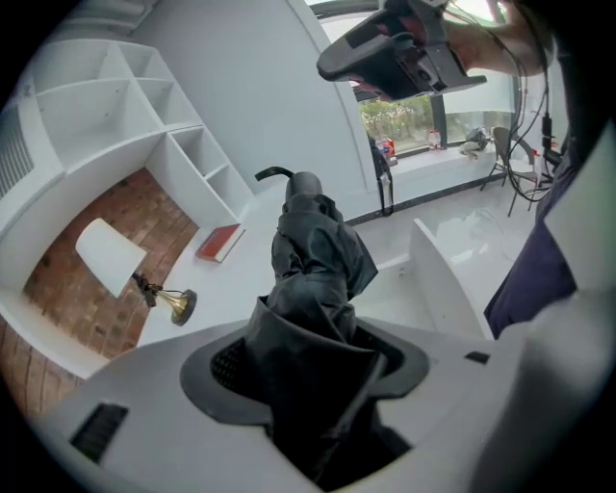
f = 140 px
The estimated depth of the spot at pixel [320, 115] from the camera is 771 mm.
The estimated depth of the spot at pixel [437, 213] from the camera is 1101 mm.
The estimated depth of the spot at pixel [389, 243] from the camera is 1157 mm.
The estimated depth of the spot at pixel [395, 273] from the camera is 366 mm.
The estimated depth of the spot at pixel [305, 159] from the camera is 981 mm.
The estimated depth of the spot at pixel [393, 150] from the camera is 1138 mm.
